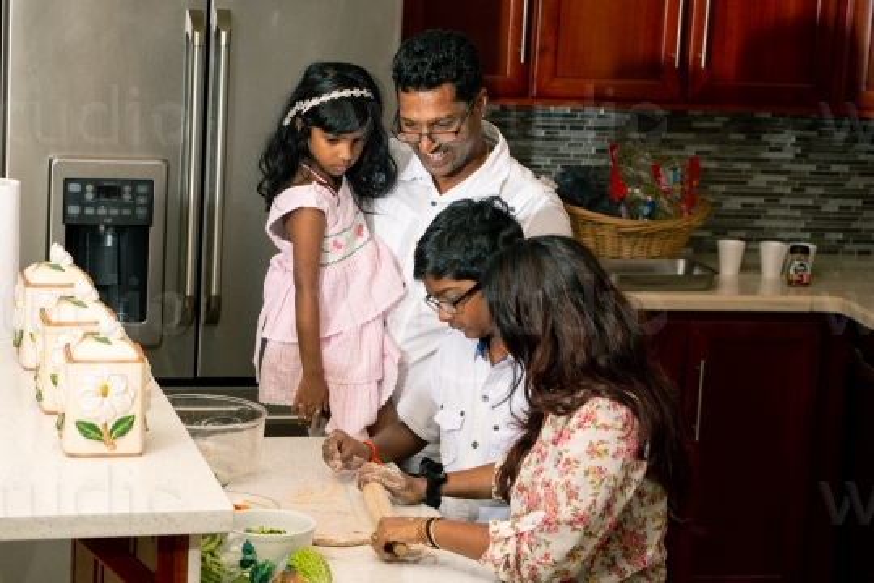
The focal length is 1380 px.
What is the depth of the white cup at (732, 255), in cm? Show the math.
Opposite edges: (730, 239), (730, 276)
True span ≈ 10.6 cm
Span in pixels = 276 - 239 = 37 px
Depth = focal length × true span / span in pixels = 1380 × 10.6 / 37 = 395.4 cm
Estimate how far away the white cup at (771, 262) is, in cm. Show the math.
Opposite edges: (773, 240), (773, 279)
True span ≈ 10.9 cm
Span in pixels = 279 - 240 = 39 px
Depth = focal length × true span / span in pixels = 1380 × 10.9 / 39 = 385.7 cm
